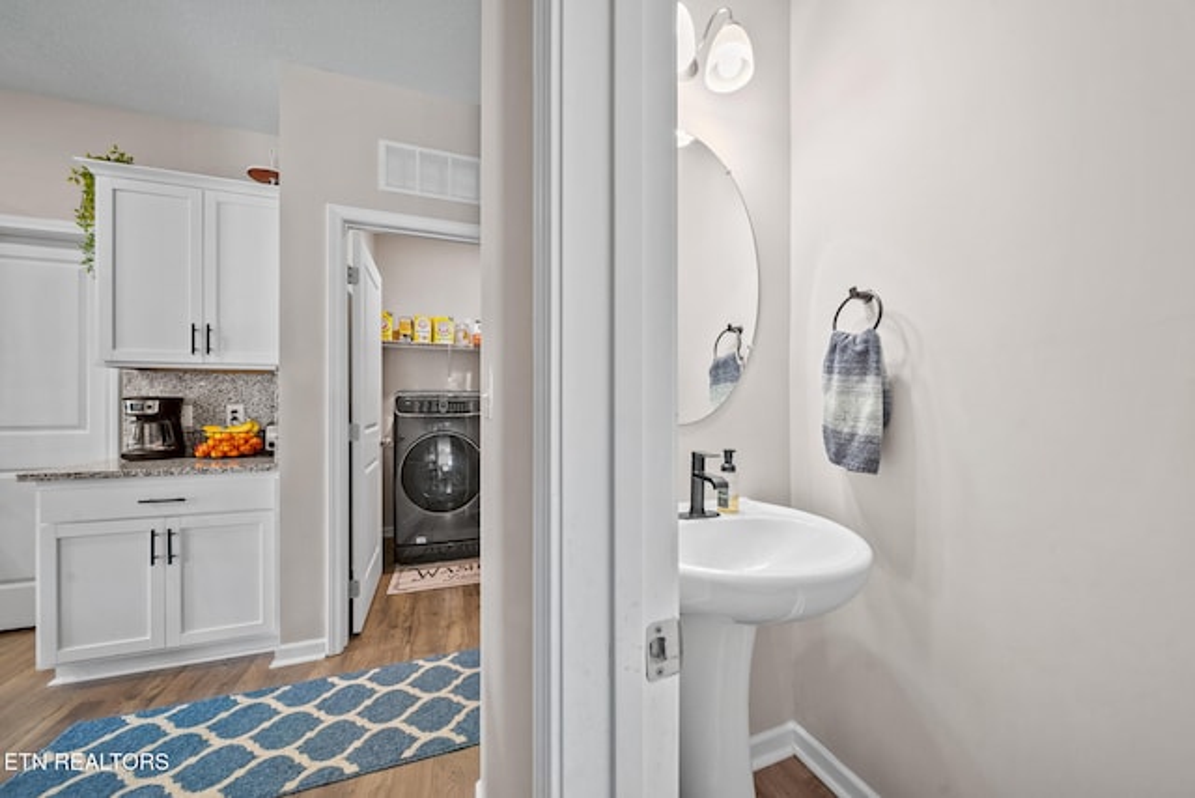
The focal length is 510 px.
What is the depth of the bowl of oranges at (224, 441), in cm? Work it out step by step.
Endpoints: (194, 450), (263, 441)
Actual span: about 35.0 cm
Apparent span = sqrt((263 - 194)^2 + (450 - 441)^2) = 70 px
Depth = focal length * actual span / apparent span = 510 * 35.0 / 70 = 255.0 cm
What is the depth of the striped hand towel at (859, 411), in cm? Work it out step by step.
Endpoints: (857, 331), (856, 473)
Actual span: about 37.2 cm
Apparent span = sqrt((857 - 856)^2 + (473 - 331)^2) = 142 px
Depth = focal length * actual span / apparent span = 510 * 37.2 / 142 = 133.6 cm
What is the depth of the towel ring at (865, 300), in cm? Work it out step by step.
Endpoints: (833, 314), (883, 314)
Actual span: about 13.6 cm
Apparent span = 883 - 833 = 50 px
Depth = focal length * actual span / apparent span = 510 * 13.6 / 50 = 138.7 cm
